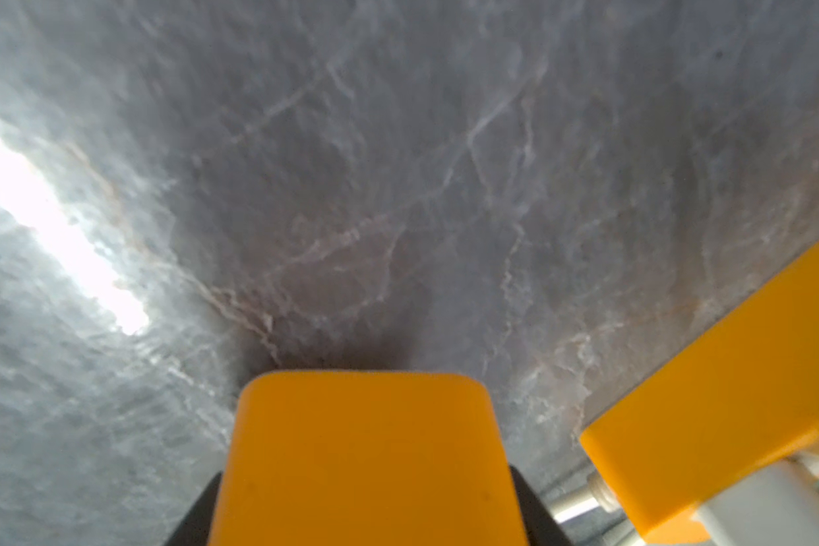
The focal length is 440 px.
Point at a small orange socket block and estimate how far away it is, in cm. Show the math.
Location: (368, 543)
Edges: (215, 507), (518, 507)
Apparent size = 518 − 215 = 303 px
Physical size ≈ 4.5 cm
Depth = focal length × physical size ÷ apparent size = 440 × 4.5 ÷ 303 = 6.5 cm
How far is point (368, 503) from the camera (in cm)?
6.5
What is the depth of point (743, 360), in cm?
11.9
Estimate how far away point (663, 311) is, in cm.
11.6
